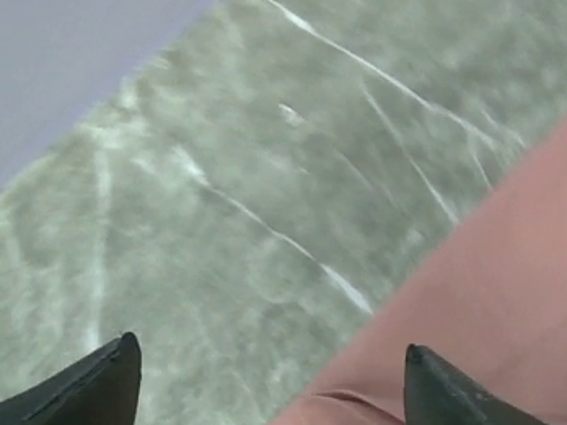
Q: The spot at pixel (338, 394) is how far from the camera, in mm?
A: 273 millimetres
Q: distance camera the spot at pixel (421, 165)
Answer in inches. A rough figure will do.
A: 12 inches
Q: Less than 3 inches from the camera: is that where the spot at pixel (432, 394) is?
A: no
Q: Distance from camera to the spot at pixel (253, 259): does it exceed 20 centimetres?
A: yes
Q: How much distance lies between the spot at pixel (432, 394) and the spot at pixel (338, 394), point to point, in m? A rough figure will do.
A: 0.17 metres
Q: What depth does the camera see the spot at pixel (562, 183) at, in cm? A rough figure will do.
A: 29 centimetres
